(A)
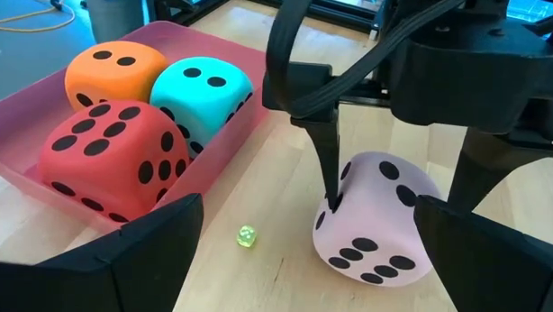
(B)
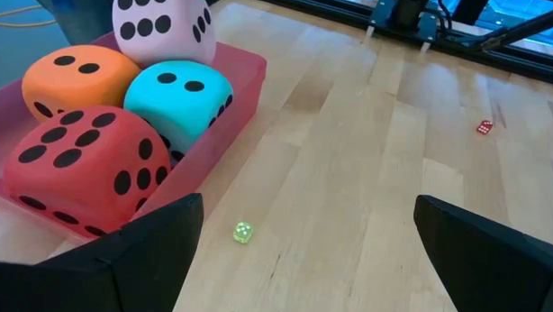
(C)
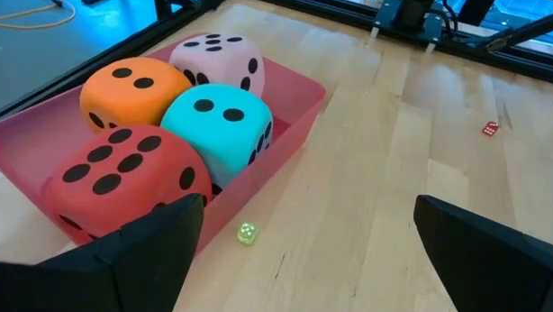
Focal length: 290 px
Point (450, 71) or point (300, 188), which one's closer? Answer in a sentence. Point (300, 188) is closer to the camera.
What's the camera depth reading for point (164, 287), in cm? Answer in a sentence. I'd say 8.0cm.
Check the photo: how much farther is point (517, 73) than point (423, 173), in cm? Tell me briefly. Roughly 16.2cm.
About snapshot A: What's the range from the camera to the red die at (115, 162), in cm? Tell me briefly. 19.0cm, roughly.
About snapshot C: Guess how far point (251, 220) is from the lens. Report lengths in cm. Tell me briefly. Approximately 27.3cm.
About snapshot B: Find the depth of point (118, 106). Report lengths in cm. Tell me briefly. 26.4cm, roughly.
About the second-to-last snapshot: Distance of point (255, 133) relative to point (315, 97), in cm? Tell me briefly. Just about 10.7cm.
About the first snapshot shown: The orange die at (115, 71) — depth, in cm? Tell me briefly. Close to 26.5cm.
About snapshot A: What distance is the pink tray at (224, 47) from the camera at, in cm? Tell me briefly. Around 35.2cm.
